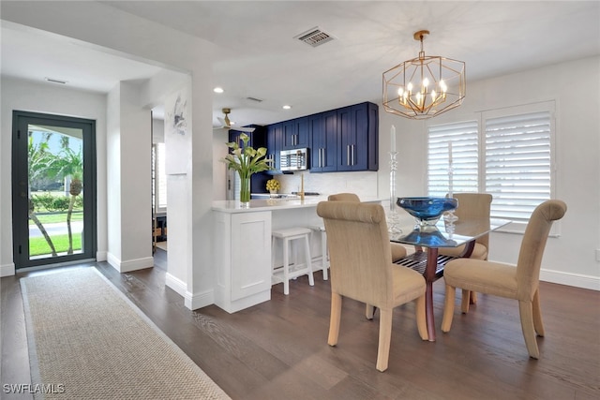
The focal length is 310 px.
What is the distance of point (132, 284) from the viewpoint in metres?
3.43

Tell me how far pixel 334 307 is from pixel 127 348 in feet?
4.73

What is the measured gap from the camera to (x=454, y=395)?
1.62m

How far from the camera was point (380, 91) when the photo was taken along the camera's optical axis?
169 inches

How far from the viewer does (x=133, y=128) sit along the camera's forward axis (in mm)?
3980

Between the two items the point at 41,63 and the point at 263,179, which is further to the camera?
the point at 263,179

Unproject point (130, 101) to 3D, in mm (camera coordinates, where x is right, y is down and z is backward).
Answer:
(-2175, -1265, -3936)

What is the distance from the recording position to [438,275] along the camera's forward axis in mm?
2338

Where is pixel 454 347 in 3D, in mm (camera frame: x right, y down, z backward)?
(1054, 1006, -2094)

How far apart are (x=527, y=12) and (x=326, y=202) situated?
2.13 metres

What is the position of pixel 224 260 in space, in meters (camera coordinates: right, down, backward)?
(-0.67, 0.54, -2.73)

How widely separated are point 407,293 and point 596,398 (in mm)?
1028

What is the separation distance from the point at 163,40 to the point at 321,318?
2636 mm

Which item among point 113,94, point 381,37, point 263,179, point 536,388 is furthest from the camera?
point 263,179

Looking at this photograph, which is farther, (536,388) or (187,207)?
(187,207)

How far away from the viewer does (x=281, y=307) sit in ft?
9.16

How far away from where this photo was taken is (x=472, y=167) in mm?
3975

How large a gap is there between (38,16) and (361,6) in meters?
2.14

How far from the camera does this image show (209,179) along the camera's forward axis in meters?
2.83

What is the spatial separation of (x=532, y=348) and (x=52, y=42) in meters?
4.47

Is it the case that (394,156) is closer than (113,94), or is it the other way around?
(394,156)

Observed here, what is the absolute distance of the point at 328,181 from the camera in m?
5.76

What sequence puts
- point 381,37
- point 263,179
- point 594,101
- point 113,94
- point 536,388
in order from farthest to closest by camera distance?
point 263,179
point 113,94
point 594,101
point 381,37
point 536,388
